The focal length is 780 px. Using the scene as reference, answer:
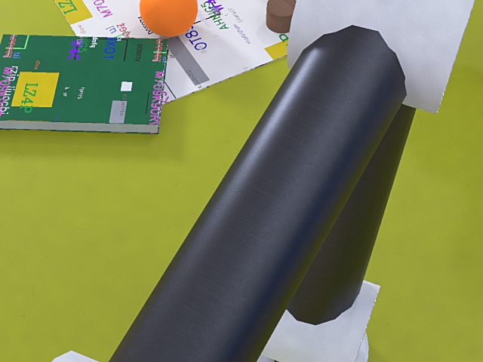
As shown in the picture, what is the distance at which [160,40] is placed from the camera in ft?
3.463

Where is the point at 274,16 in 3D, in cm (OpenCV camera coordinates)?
(4.5, -22.7, 107.3)

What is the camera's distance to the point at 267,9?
107.8 cm

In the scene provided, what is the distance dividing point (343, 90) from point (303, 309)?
261mm

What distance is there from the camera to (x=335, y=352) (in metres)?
0.684

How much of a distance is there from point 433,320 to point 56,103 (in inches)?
20.82

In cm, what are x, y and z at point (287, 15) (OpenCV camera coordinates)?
(6.4, -22.8, 106.9)

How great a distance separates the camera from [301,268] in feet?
1.531

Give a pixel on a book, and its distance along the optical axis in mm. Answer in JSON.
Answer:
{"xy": [81, 84], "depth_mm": 1006}

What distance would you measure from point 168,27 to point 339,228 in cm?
52.6

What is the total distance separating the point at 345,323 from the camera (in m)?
0.683

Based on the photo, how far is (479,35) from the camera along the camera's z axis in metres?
1.100

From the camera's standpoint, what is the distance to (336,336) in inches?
26.84

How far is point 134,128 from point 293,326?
1.285 ft

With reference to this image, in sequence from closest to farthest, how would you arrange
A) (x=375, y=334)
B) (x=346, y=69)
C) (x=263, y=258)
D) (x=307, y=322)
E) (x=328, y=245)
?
(x=263, y=258), (x=346, y=69), (x=328, y=245), (x=307, y=322), (x=375, y=334)

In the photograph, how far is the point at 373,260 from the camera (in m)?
0.880

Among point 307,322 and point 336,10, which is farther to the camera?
point 307,322

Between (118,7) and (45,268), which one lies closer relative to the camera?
(45,268)
